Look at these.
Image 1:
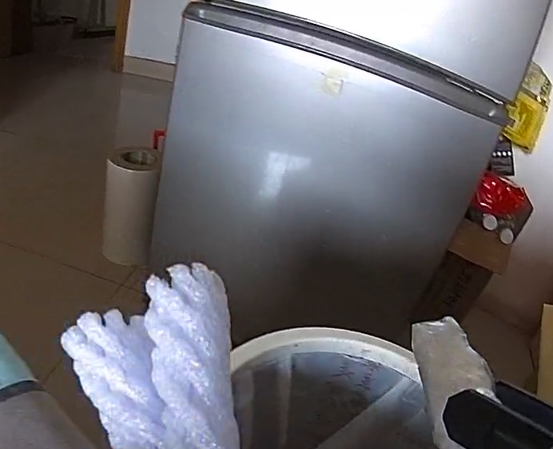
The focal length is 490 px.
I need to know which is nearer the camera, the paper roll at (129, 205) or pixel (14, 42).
paper roll at (129, 205)

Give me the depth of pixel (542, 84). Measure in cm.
95.8

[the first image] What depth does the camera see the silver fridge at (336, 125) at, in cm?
69.0

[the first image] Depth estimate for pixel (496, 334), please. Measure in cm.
126.4

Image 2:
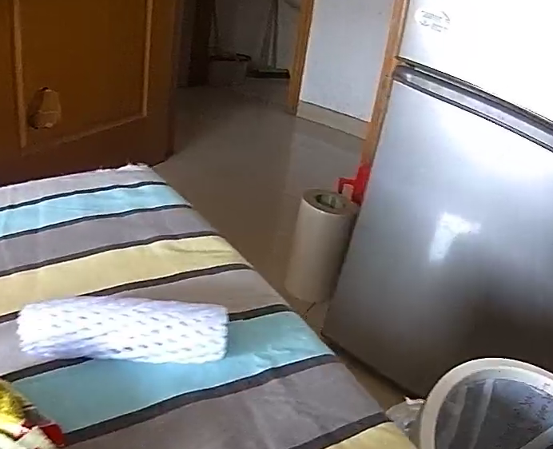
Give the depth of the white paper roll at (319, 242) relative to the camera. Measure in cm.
111.4

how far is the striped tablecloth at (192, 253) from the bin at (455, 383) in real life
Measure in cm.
22.7

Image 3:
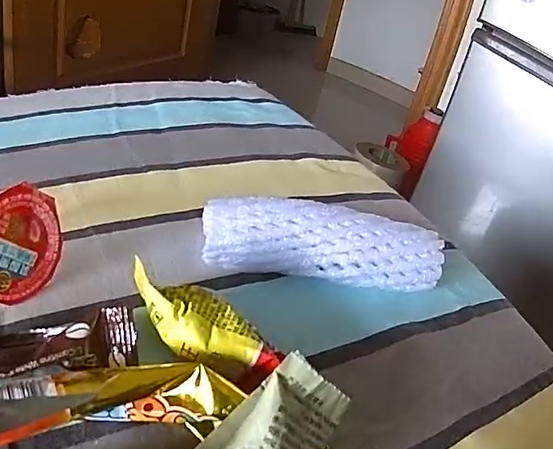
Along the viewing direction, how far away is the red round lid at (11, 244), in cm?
16.3

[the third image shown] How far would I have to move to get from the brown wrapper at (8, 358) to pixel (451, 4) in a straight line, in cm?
134.7

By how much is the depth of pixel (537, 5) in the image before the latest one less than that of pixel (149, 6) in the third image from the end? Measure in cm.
168.7

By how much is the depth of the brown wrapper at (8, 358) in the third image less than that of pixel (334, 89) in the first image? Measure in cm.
53.0

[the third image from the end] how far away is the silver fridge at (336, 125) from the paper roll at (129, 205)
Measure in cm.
50.6

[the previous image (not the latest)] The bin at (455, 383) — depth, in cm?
35.4

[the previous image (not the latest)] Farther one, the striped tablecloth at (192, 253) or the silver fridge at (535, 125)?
silver fridge

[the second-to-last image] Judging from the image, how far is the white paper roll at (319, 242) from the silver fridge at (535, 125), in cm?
57.2

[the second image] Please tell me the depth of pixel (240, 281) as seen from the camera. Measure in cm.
34.2

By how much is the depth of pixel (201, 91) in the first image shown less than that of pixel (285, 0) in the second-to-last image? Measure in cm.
286.5

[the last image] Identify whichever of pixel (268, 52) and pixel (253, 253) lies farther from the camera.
pixel (268, 52)

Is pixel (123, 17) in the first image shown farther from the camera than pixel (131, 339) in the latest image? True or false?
true

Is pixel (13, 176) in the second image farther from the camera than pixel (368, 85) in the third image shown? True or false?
false

